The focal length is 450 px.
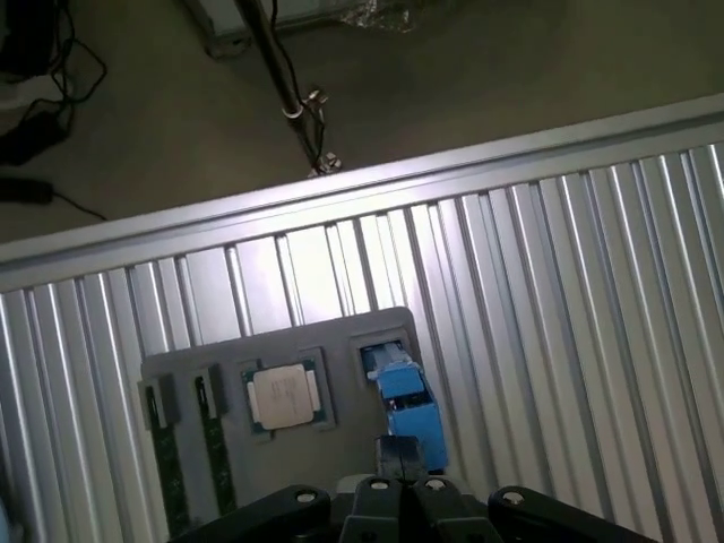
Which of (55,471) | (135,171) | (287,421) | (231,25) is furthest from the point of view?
(135,171)

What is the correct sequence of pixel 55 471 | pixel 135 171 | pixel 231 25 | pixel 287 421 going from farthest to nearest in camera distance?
1. pixel 135 171
2. pixel 231 25
3. pixel 55 471
4. pixel 287 421

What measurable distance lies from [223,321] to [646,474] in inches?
13.27

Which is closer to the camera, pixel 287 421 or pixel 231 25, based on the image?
pixel 287 421

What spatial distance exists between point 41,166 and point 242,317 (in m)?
1.182

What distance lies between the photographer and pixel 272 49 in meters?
0.371

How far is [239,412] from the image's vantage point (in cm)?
32.3

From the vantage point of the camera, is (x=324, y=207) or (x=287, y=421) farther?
(x=324, y=207)

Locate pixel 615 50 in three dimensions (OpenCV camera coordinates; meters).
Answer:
(0.685, -0.609, 1.183)

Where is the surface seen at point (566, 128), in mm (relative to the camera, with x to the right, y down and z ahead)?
(158, -115, 342)

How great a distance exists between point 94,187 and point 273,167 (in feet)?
1.572

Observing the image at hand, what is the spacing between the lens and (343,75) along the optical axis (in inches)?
46.01

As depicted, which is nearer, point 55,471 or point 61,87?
point 55,471

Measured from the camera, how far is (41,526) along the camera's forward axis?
329mm

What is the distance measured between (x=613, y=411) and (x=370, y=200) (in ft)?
0.798

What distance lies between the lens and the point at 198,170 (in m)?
1.176

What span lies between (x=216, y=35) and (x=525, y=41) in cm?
80.8

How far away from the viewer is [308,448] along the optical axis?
1.055ft

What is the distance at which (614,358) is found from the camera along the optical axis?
0.333 m

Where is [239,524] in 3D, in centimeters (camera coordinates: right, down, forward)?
(-2.5, 5.1, 9.1)

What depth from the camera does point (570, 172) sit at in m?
0.342

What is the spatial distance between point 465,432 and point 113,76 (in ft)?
4.328

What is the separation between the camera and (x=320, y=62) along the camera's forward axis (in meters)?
1.172
